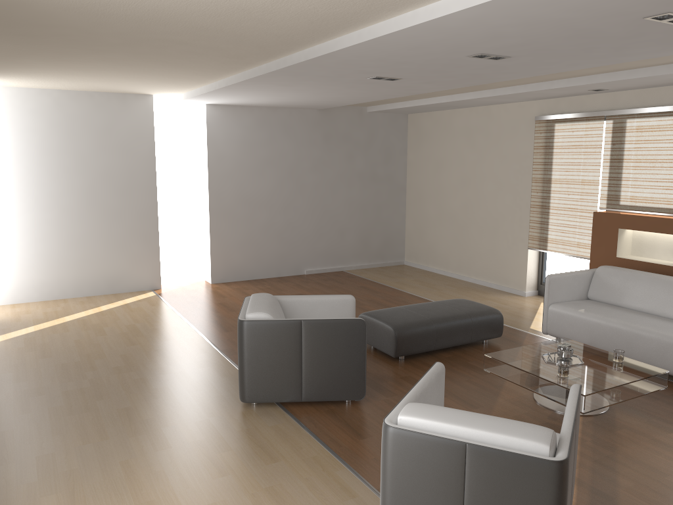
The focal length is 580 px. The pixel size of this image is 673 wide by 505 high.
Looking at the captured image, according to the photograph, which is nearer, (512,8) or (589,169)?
(512,8)

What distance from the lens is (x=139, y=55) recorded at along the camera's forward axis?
185 inches

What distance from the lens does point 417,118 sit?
939 cm

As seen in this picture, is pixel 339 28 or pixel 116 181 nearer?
pixel 339 28

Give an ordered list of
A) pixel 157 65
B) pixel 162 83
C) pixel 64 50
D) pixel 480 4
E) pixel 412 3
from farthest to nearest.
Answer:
1. pixel 162 83
2. pixel 157 65
3. pixel 64 50
4. pixel 412 3
5. pixel 480 4

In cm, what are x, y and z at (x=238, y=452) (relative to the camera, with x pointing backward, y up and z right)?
(-357, -122, -60)

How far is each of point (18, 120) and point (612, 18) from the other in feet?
21.3

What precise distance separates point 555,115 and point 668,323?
2.98 meters

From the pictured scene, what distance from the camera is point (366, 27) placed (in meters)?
3.67

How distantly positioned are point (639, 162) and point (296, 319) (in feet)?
14.0

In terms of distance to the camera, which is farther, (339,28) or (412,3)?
(339,28)

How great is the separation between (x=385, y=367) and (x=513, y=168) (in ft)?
12.8

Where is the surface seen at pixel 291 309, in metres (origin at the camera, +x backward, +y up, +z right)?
(-4.79, -0.47, -0.37)

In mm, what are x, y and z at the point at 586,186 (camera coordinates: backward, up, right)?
(-6723, 762, 2884)

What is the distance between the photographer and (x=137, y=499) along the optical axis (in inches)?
121

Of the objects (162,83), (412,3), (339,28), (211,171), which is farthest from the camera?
(211,171)

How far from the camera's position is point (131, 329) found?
6.12 meters

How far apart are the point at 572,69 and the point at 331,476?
146 inches

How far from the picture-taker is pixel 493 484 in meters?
2.29

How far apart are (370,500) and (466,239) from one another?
5.98 metres

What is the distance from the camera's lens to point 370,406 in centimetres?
423

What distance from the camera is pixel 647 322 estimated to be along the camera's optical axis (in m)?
5.07

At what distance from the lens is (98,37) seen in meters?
4.00
